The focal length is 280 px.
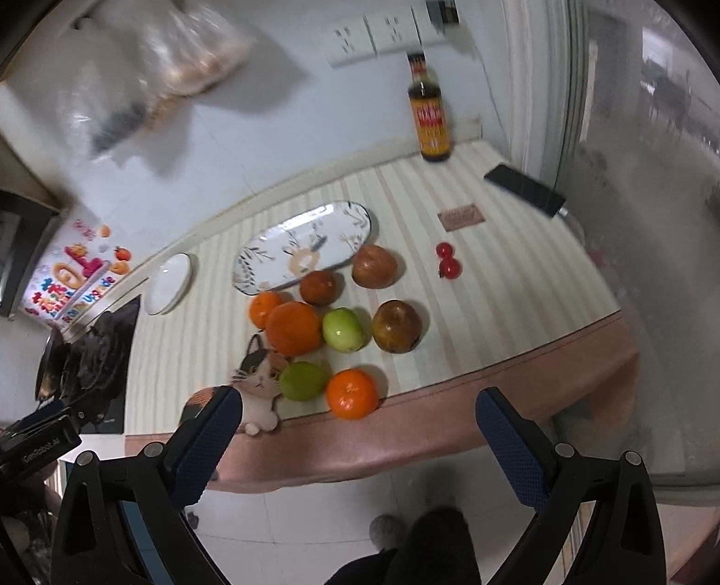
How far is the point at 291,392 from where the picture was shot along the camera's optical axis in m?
0.337

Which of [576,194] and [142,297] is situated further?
[142,297]

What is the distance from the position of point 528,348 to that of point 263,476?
398 millimetres

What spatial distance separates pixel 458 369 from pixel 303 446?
0.224 meters

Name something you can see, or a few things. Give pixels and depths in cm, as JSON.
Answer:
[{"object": "sauce bottle", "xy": [429, 114], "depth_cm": 44.8}, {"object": "phone", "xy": [526, 189], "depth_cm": 43.8}]

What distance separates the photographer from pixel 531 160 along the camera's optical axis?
47.7 centimetres

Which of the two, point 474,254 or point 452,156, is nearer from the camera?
point 474,254

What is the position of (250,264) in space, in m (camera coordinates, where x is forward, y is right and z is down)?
(0.525, -0.212, -0.056)

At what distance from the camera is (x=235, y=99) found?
1.321ft

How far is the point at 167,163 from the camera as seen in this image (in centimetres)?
45.8

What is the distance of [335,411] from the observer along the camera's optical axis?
31.5 cm

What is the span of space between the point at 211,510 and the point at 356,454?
1338mm

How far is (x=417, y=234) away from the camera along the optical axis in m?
0.459

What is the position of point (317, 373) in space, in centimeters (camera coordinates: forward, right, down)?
(35.5, -5.4, 10.4)

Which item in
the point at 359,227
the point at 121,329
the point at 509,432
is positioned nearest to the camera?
the point at 509,432

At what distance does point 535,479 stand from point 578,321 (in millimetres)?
352

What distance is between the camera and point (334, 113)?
482 mm

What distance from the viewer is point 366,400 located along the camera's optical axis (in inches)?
12.08
